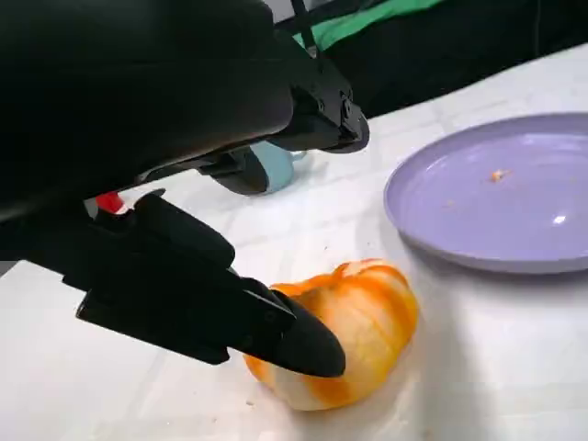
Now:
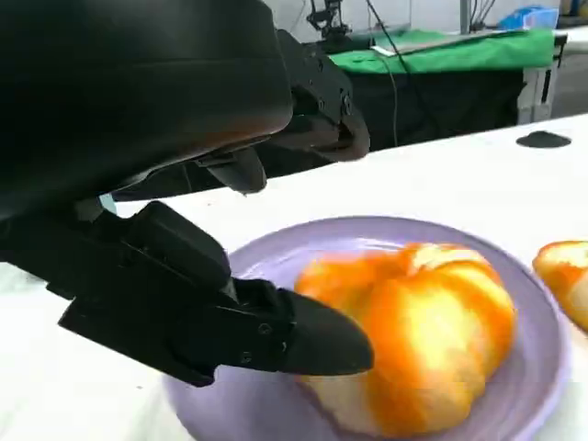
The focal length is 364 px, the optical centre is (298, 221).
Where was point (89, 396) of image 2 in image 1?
[338, 251]
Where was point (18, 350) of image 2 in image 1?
[274, 232]
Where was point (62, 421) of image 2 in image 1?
[327, 263]
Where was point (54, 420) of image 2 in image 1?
[321, 263]
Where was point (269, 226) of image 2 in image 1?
[436, 139]
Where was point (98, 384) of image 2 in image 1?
[341, 245]
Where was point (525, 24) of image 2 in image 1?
out of view
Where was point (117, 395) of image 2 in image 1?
[357, 249]
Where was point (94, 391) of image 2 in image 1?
[340, 249]
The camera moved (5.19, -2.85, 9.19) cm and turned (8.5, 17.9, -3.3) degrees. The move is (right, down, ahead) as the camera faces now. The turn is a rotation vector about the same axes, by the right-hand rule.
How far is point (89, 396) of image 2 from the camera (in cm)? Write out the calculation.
Same point in image 1: (338, 251)
Lens distortion: small
With the camera's turn undone = (338, 251) rotated by (-8.5, -17.9, 3.3) degrees = (219, 307)
Shift in x = 219 - 89 = 130 px
Pixels from centre = 219 - 298 = -79 px
Depth = (focal length × move right - pixels from centre × move ahead) / shift = (364 × 5.19 - (-79) × 9.19) / 130 = (1889.16 - (-726.01)) / 130 = 2615.17 / 130 = 20.1 cm
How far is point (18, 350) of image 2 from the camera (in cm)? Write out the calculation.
Same point in image 1: (274, 232)
Lens distortion: small
With the camera's turn undone = (274, 232) rotated by (-8.5, -17.9, 3.3) degrees = (149, 285)
Shift in x = 149 - 18 = 131 px
Pixels from centre = 149 - 298 = -149 px
Depth = (focal length × move right - pixels from centre × move ahead) / shift = (364 × 5.19 - (-149) × 9.19) / 131 = (1889.16 - (-1369.31)) / 131 = 3258.47 / 131 = 24.9 cm
